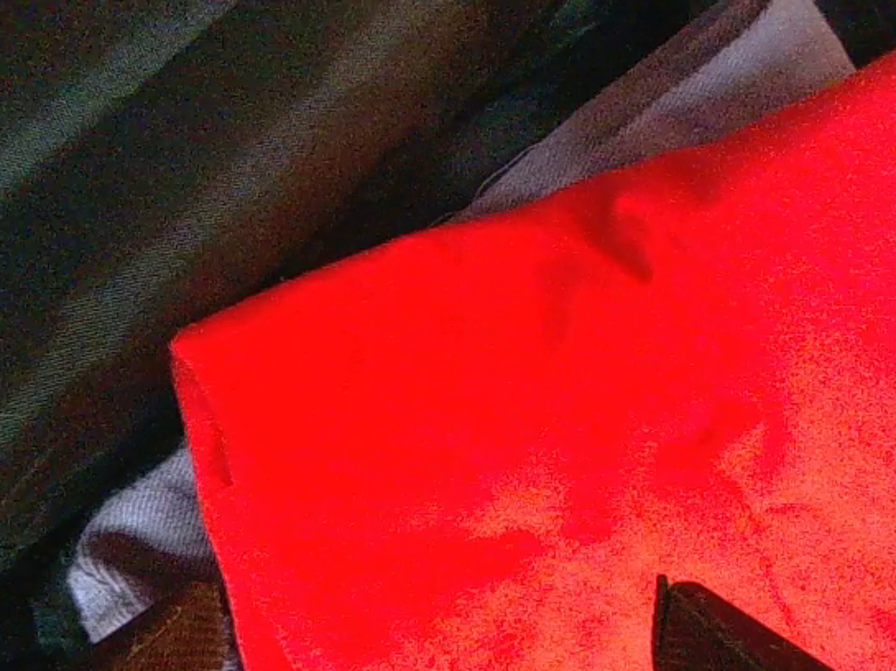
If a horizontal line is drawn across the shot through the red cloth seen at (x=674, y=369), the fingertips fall below it.
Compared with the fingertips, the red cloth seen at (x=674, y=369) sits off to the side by 5.7 cm to the right.
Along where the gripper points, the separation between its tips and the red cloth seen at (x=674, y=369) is 7.1 cm.
